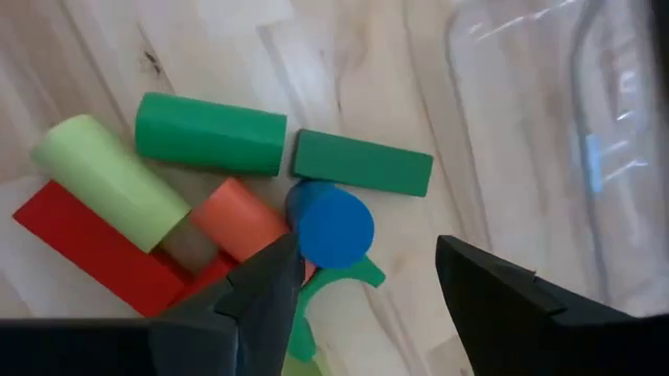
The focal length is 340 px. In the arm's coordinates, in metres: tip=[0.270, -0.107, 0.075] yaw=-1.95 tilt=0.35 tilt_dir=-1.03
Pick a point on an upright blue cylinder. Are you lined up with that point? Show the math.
Upright blue cylinder: pixel (331, 224)
Going straight down, the gripper lands at: (355, 233)
Offset right in the image ≈ -0.009 m
Offset up in the image ≈ 0.004 m
Image right, in the arm's axes = (cos(yaw), sin(yaw)) = (cos(-1.95), sin(-1.95)) = (-0.370, -0.929)
Image up, in the arm's axes = (-sin(yaw), cos(yaw)) = (0.929, -0.370)
Move = offset right × image right + offset up × image up = -0.009 × (-0.370, -0.929) + 0.004 × (0.929, -0.370) = (0.007, 0.007) m
Goal = tip + move = (0.270, -0.107) + (0.007, 0.007) = (0.277, -0.100) m
Length of the move = √(0.007² + 0.007²) = 0.010 m
Lined up (within 0.02 m)? 0.010 < 0.02, so yes
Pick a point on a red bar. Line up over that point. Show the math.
Red bar: pixel (90, 251)
Going straight down, the gripper lands at: (355, 233)
Offset right in the image ≈ -0.112 m
Offset up in the image ≈ -0.013 m
Image right, in the arm's axes = (cos(yaw), sin(yaw)) = (cos(-1.95), sin(-1.95)) = (-0.370, -0.929)
Image up, in the arm's axes = (-sin(yaw), cos(yaw)) = (0.929, -0.370)
Move = offset right × image right + offset up × image up = -0.112 × (-0.370, -0.929) + (-0.013) × (0.929, -0.370) = (0.029, 0.109) m
Goal = tip + move = (0.270, -0.107) + (0.029, 0.109) = (0.299, 0.002) m
Length of the move = √(0.029² + 0.109²) = 0.113 m
Lined up before the move (within 0.02 m)? 0.113 ≥ 0.02, so no
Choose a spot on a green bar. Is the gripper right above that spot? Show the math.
Green bar: pixel (362, 162)
Going straight down, the gripper lands at: (355, 233)
Offset right in the image ≈ 0.016 m
Offset up in the image ≈ 0.027 m
Image right, in the arm's axes = (cos(yaw), sin(yaw)) = (cos(-1.95), sin(-1.95)) = (-0.370, -0.929)
Image up, in the arm's axes = (-sin(yaw), cos(yaw)) = (0.929, -0.370)
Move = offset right × image right + offset up × image up = 0.016 × (-0.370, -0.929) + 0.027 × (0.929, -0.370) = (0.019, -0.025) m
Goal = tip + move = (0.270, -0.107) + (0.019, -0.025) = (0.289, -0.132) m
Length of the move = √(0.019² + (-0.025)²) = 0.031 m
Lined up (within 0.02 m)? 0.031 ≥ 0.02, so no
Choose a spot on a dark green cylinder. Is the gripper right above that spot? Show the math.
Dark green cylinder: pixel (210, 133)
Going straight down, the gripper lands at: (355, 233)
Offset right in the image ≈ -0.056 m
Offset up in the image ≈ 0.039 m
Image right, in the arm's axes = (cos(yaw), sin(yaw)) = (cos(-1.95), sin(-1.95)) = (-0.370, -0.929)
Image up, in the arm's axes = (-sin(yaw), cos(yaw)) = (0.929, -0.370)
Move = offset right × image right + offset up × image up = -0.056 × (-0.370, -0.929) + 0.039 × (0.929, -0.370) = (0.057, 0.038) m
Goal = tip + move = (0.270, -0.107) + (0.057, 0.038) = (0.327, -0.069) m
Length of the move = √(0.057² + 0.038²) = 0.069 m
Lined up (within 0.02 m)? 0.069 ≥ 0.02, so no
